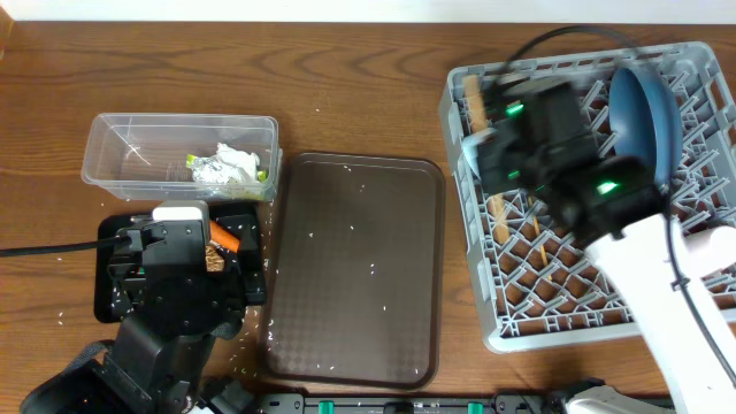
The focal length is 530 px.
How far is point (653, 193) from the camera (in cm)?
44.5
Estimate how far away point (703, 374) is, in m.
0.401
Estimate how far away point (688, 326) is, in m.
0.411
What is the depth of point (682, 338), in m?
0.409
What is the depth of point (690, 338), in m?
0.409
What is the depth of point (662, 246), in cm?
43.1
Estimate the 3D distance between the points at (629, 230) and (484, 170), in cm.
20.6
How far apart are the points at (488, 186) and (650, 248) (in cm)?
21.9
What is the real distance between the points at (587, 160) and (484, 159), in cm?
13.4
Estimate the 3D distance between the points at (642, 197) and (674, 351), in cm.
12.6
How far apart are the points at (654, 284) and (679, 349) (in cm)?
5.2
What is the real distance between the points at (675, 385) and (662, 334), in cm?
4.7
